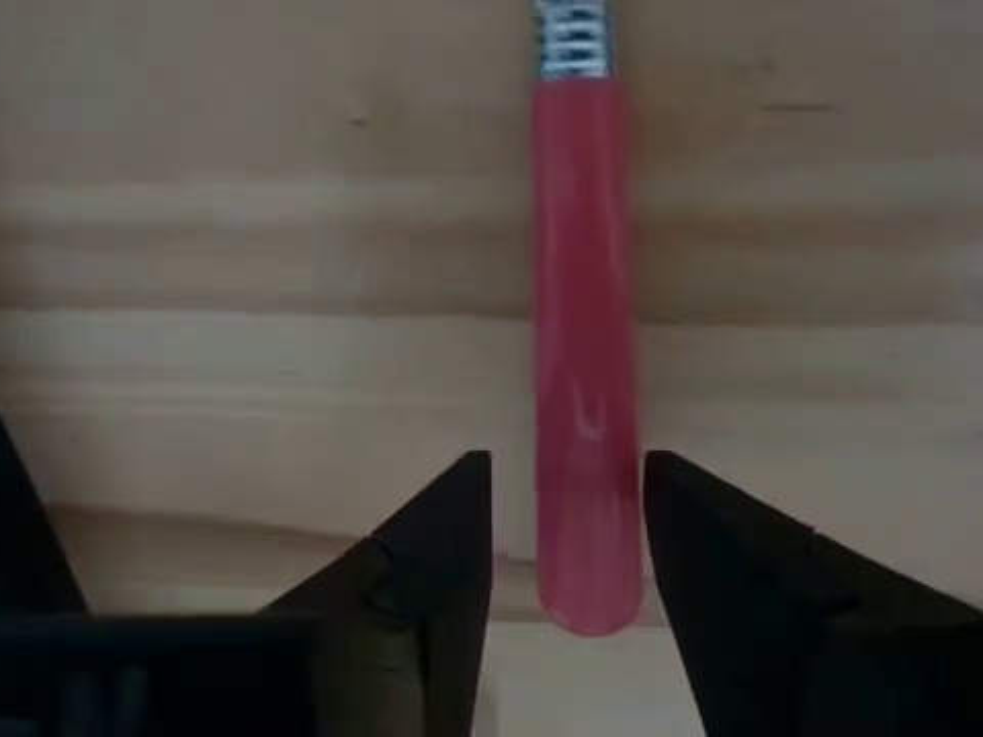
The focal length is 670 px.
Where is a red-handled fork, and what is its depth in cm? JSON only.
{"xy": [584, 369], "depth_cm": 10.0}
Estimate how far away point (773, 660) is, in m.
0.066
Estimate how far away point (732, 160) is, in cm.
9.7
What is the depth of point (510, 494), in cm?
12.9
